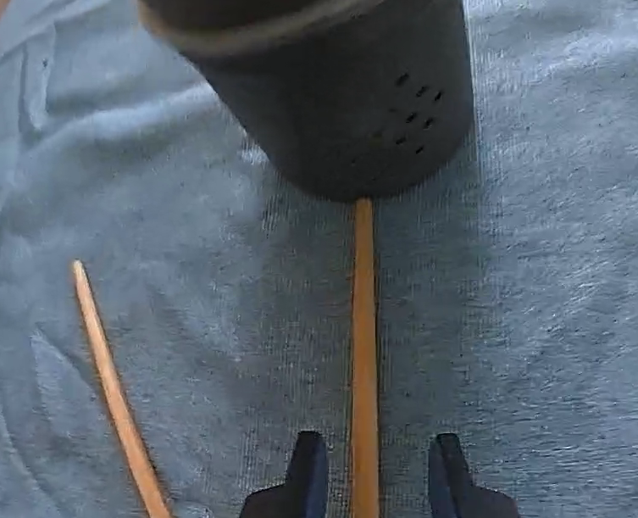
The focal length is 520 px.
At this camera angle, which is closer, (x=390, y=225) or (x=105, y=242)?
(x=390, y=225)

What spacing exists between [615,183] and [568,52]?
5.6 centimetres

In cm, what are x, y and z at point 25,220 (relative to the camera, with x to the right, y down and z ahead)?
(-14.4, -2.2, 22.7)

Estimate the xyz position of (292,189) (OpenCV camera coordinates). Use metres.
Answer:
(-0.009, -0.024, 0.177)

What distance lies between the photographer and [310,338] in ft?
0.511

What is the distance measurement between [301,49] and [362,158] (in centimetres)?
4.8

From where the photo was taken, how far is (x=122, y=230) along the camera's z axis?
19.9 cm

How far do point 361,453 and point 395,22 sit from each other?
0.108m

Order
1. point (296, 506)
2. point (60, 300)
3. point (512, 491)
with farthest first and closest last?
point (60, 300) > point (512, 491) > point (296, 506)

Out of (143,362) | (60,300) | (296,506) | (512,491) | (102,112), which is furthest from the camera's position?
(102,112)

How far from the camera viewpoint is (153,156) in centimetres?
20.7

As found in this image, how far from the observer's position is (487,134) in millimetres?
161

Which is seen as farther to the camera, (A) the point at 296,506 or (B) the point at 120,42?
(B) the point at 120,42

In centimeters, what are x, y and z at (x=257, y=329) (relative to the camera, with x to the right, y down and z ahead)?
(-1.9, 2.2, 16.3)

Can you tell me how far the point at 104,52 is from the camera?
255mm

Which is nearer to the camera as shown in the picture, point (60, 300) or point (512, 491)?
point (512, 491)

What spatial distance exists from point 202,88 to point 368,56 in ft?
0.413

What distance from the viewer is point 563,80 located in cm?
15.9

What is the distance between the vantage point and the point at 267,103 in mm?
122

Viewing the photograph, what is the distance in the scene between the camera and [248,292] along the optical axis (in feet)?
0.554

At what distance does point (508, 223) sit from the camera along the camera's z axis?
0.484 feet

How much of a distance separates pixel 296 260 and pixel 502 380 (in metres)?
0.074

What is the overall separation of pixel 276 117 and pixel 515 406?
0.322 ft
